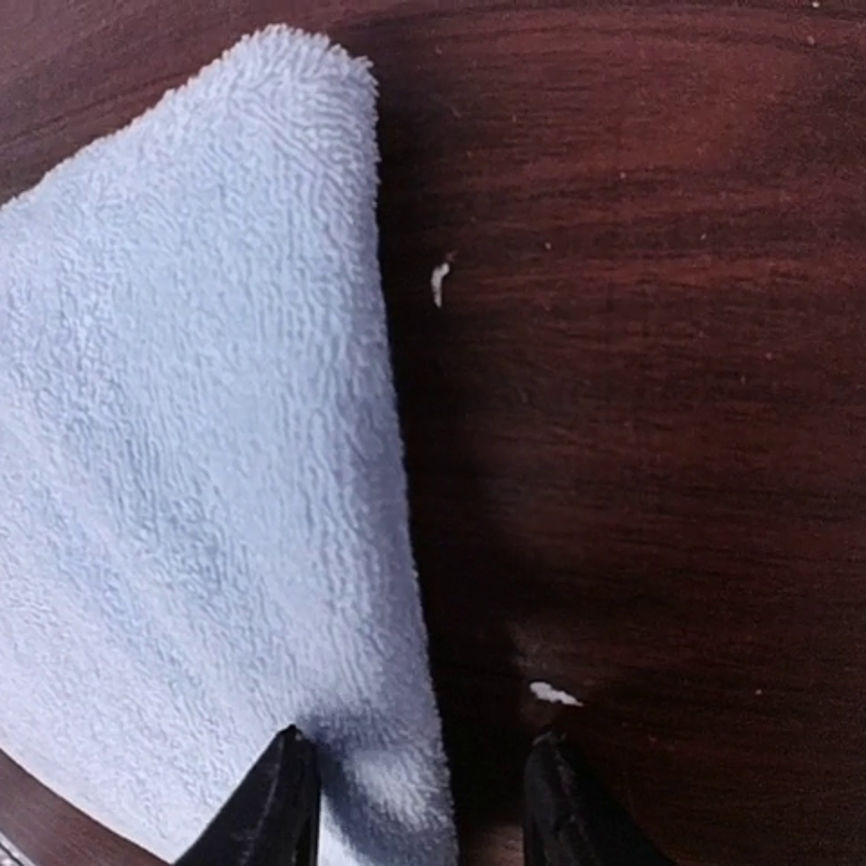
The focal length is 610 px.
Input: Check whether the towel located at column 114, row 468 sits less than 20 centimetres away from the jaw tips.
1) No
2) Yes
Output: 2)
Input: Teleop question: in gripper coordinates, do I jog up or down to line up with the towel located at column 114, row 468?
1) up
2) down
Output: 1)
